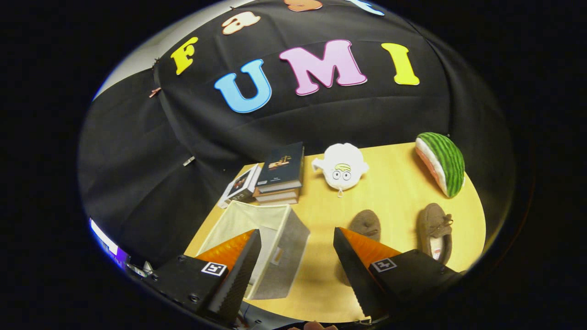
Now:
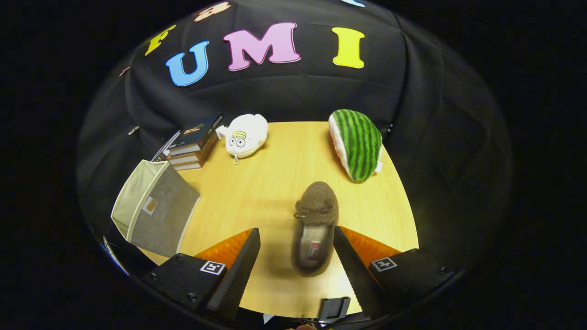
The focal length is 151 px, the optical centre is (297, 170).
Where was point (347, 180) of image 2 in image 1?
[443, 197]
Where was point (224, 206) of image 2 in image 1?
hidden
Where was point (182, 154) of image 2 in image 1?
[276, 191]
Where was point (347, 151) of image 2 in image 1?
[446, 173]
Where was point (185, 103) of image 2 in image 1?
[251, 132]
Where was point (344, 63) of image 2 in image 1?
[404, 82]
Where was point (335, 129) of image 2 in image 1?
[430, 154]
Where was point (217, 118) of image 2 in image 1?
[301, 148]
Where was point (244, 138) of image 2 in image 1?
[349, 170]
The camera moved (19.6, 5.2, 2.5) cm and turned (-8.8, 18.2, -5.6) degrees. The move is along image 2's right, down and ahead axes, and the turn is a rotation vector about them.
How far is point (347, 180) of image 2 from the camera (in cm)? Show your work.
Same point in image 1: (443, 197)
Lens distortion: too large to triangulate
Estimated depth ≈ 41.2 cm
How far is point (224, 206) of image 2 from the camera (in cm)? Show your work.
Same point in image 1: hidden, so can't triangulate
Estimated depth ≈ 38.6 cm
